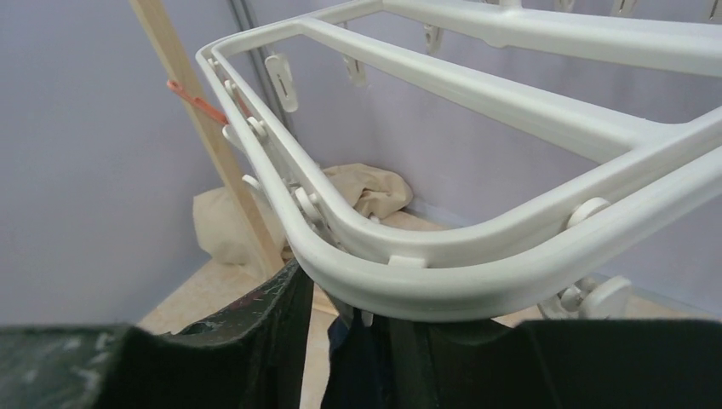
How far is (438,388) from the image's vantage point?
0.063 metres

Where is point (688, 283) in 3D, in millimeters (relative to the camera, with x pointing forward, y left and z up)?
(533, -480, -112)

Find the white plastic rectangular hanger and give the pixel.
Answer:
[477, 256]

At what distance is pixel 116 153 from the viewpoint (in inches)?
24.34

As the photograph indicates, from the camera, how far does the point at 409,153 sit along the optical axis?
2.359 ft

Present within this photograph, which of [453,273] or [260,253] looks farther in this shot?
[260,253]

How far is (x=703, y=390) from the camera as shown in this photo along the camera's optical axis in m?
0.031

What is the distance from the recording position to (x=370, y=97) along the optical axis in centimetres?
69.0

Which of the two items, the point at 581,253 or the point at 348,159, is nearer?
the point at 581,253

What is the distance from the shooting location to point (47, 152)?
0.544 metres

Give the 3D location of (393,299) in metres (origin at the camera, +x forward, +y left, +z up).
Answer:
(0.087, -0.008, -0.022)

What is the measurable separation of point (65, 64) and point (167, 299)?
43.4cm

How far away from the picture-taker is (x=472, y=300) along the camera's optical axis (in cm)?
8.2

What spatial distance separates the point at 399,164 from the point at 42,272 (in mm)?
642

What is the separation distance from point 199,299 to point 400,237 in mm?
705

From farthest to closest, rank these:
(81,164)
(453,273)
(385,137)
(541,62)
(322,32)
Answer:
(385,137) > (81,164) > (541,62) > (322,32) > (453,273)

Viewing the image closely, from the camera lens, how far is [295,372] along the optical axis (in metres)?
0.105

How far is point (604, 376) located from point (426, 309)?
0.053 m
